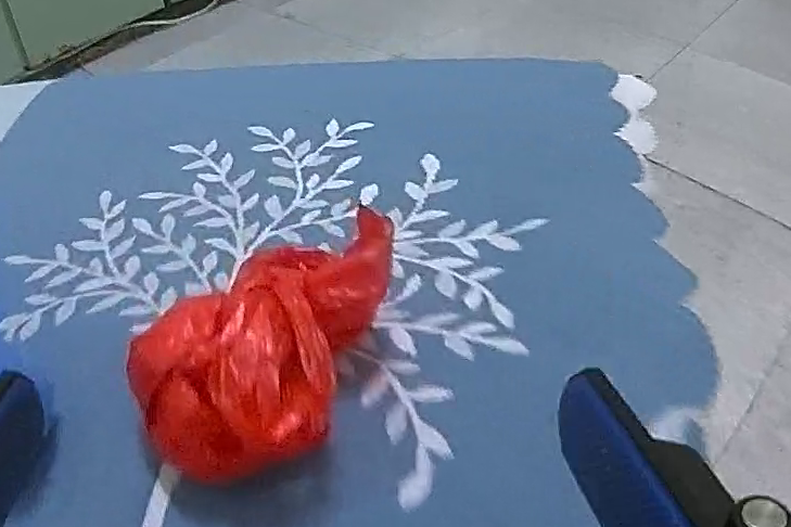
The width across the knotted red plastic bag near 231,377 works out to 6.8 cm.
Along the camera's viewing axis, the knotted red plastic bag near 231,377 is 15.4 cm out.
